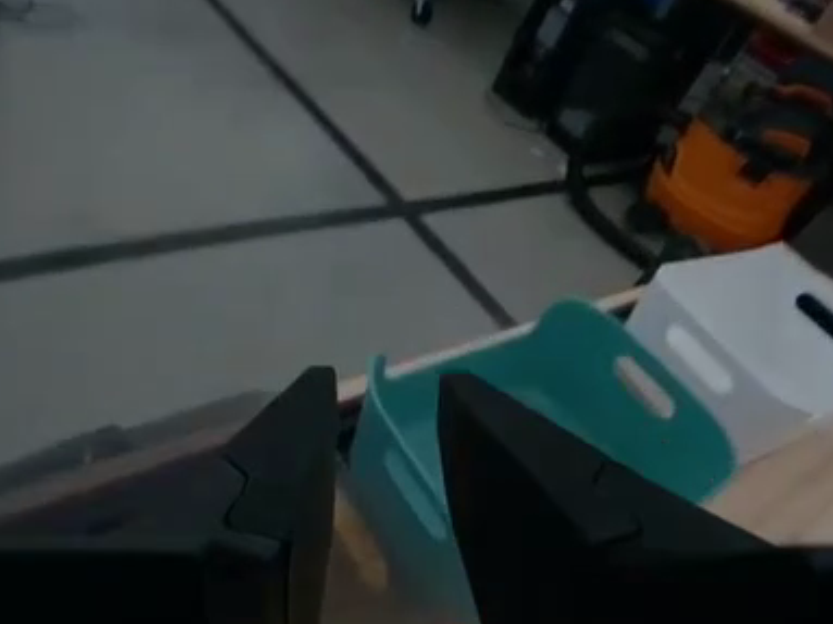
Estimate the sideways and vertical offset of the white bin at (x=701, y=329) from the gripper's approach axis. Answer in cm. 24.0 cm to the right and 13.8 cm down
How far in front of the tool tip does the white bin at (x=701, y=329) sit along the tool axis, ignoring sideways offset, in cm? 34.7 cm
